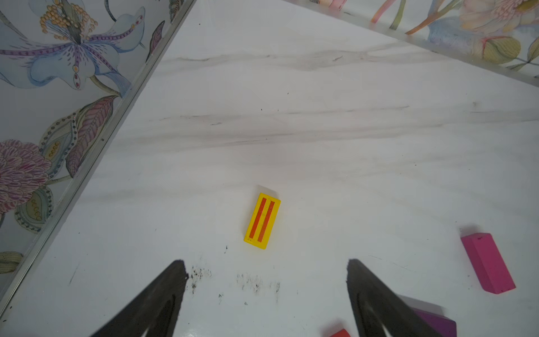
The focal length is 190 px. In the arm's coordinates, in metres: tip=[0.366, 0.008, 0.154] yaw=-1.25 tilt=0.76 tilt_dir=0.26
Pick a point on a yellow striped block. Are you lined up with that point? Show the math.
Yellow striped block: pixel (262, 220)
Where the gripper would land if it went straight down: (260, 244)
Offset right in the picture ≈ 0.002 m
Offset up in the picture ≈ 0.026 m
Picture right, in the arm's axes = (cos(yaw), sin(yaw)) = (cos(-1.25), sin(-1.25)) = (0.315, -0.949)
Picture up, in the arm's axes = (-sin(yaw), cos(yaw)) = (0.949, 0.315)
Move = offset right · picture right + offset up · picture up = 0.002 · (0.315, -0.949) + 0.026 · (0.949, 0.315) = (0.025, 0.006) m
New position = tip + move = (0.366, 0.008) + (0.025, 0.006) = (0.391, 0.014) m
Distance to move = √(0.025² + 0.006²) = 0.026 m
Lined up (within 0.02 m)? 0.026 ≥ 0.02, so no
